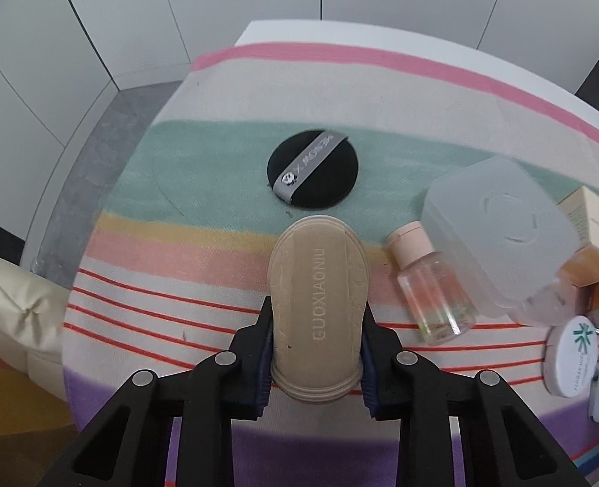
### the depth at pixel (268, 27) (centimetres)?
about 23.8 centimetres

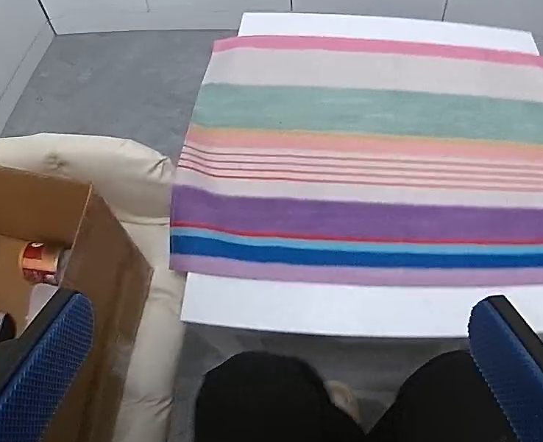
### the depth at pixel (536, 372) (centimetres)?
about 7.7 centimetres

